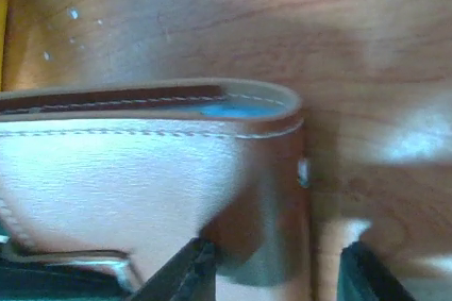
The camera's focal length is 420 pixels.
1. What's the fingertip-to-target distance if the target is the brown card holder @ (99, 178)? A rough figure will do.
2 inches
